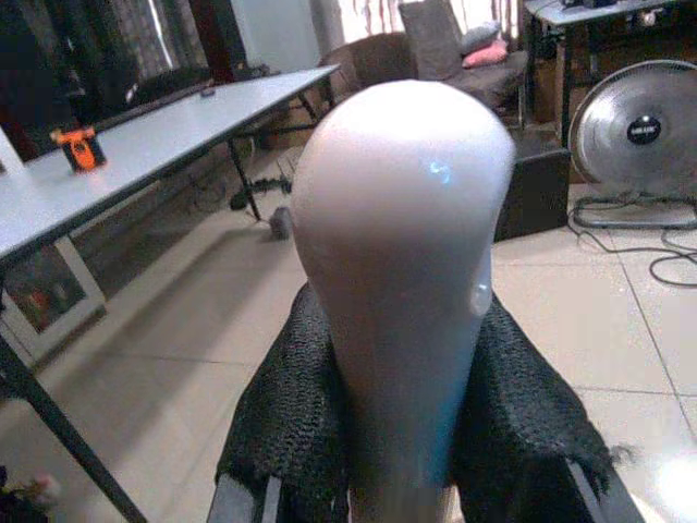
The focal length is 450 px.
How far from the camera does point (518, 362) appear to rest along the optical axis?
0.064 m

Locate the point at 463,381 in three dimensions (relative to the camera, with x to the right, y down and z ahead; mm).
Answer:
(15, 16, 62)

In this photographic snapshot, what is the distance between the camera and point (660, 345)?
101.2 cm

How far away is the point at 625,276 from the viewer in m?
1.233

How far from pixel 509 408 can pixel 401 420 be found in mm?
15

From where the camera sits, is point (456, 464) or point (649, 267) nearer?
point (456, 464)

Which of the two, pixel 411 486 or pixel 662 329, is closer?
pixel 411 486

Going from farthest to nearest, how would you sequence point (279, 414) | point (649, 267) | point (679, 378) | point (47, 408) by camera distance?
point (649, 267) → point (679, 378) → point (47, 408) → point (279, 414)

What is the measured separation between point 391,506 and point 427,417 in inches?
0.96

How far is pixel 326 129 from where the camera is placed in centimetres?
6.4

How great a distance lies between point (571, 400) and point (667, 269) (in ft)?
4.703

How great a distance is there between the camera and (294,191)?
0.204ft

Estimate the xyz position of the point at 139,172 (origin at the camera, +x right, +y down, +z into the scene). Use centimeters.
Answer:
(-39.7, -16.9, 82.7)

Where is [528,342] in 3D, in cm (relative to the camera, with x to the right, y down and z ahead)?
(2.7, 1.2, 6.9)

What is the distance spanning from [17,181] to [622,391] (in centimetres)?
142.6

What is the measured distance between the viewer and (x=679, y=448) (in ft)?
2.720

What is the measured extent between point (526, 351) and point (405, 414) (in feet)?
0.068

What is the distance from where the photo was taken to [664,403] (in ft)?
2.957

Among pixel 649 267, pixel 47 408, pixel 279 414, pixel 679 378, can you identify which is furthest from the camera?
pixel 649 267

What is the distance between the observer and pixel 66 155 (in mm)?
941

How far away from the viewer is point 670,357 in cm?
98.3

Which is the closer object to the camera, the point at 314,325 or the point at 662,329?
the point at 314,325
